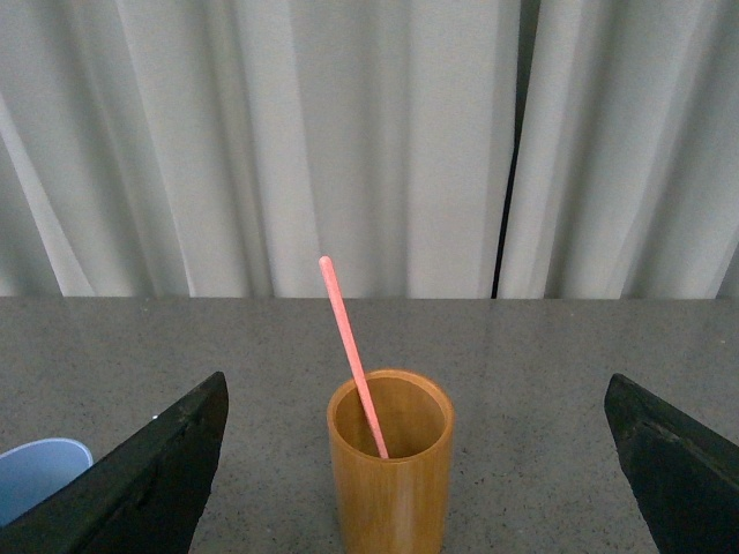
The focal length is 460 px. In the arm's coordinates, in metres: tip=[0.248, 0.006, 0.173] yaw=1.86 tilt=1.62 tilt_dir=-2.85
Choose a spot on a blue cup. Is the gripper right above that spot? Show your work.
Blue cup: pixel (37, 468)
Going straight down, the gripper lands: below the image
Error right in the image: about -0.239 m
Error up in the image: about 0.138 m
Image right, in the arm's axes = (cos(yaw), sin(yaw)) = (cos(1.86), sin(1.86)) = (-0.285, 0.958)
Image up, in the arm's axes = (-sin(yaw), cos(yaw)) = (-0.958, -0.285)
Move = error right * image right + error up * image up = -0.239 * (-0.285, 0.958) + 0.138 * (-0.958, -0.285) = (-0.064, -0.268) m
Goal = tip + move = (0.248, 0.006) + (-0.064, -0.268) = (0.184, -0.262) m
Distance to move = sqrt((-0.064)^2 + (-0.268)^2) = 0.276 m
Lined up (within 0.02 m)? 0.276 >= 0.02, so no
